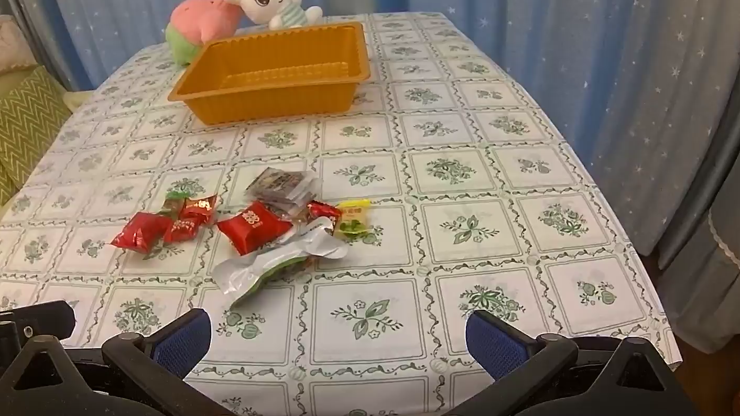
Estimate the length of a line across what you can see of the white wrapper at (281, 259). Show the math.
Actual size ~ 10.9 cm
Opposite edges: (219, 288), (333, 236)
Size in the image = sqrt((333 - 219)**2 + (288 - 236)**2) = 125 px
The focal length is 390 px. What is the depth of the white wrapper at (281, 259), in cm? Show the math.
Distance = focal length * actual size / size in the image = 390 * 10.9 / 125 = 34.0 cm
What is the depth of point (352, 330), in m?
0.291
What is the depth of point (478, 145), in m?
0.444
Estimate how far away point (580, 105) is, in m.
0.892
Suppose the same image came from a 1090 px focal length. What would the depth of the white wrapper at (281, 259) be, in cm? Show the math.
Distance = focal length * actual size / size in the image = 1090 * 10.9 / 125 = 95.0 cm
